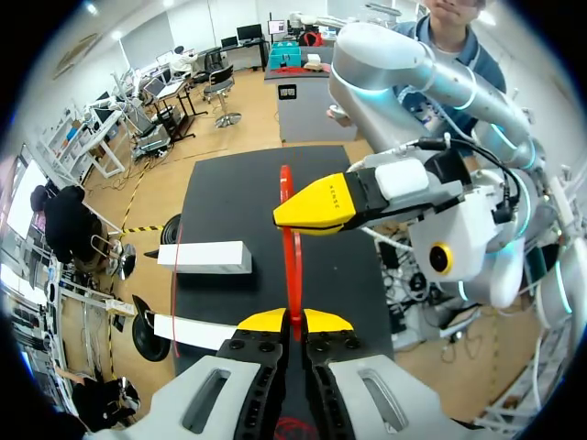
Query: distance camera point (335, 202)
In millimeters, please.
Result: 110 mm
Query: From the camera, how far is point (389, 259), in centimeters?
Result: 121.9 cm
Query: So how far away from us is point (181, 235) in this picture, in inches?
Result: 24.5 in
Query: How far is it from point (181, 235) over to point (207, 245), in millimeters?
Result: 228 mm
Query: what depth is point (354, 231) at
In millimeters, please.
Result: 623 mm
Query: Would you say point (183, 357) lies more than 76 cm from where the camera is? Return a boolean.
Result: false
